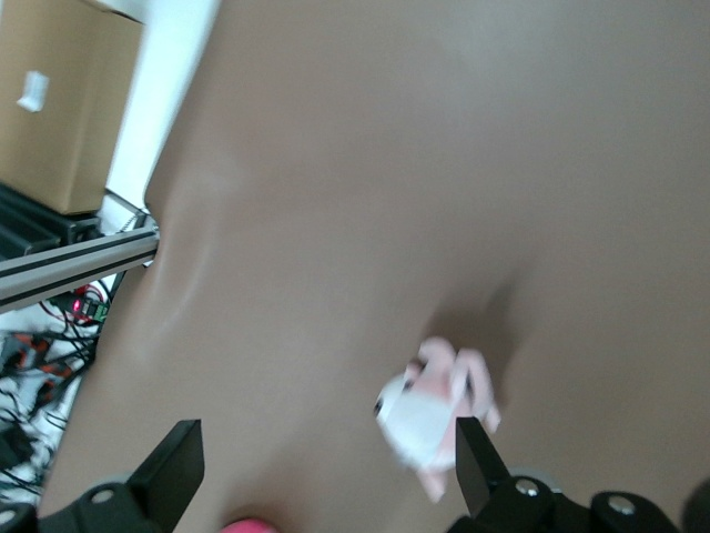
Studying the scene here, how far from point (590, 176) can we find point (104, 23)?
636mm

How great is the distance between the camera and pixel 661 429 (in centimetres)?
56.6

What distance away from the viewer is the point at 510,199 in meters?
0.535

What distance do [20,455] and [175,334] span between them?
500mm

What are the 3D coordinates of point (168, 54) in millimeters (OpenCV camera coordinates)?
(-262, -295, 588)

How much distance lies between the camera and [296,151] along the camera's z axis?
22.88 inches

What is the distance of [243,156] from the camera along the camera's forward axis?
600 mm

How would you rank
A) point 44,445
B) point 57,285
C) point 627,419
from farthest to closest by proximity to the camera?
point 44,445 → point 627,419 → point 57,285

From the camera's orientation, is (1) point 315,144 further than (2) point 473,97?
Yes

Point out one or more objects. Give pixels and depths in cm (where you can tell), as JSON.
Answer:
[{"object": "table", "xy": [327, 468], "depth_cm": 70.6}, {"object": "pink toy", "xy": [250, 524]}]

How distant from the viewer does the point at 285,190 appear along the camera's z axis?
0.599m

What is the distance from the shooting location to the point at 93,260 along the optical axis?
53.8 cm

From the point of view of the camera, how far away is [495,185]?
535 mm

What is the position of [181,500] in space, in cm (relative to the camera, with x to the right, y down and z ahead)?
(-5.4, 7.1, 13.0)

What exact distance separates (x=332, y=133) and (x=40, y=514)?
1.019 meters

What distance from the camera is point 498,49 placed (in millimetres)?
495

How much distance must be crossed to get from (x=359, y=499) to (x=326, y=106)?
0.614 m
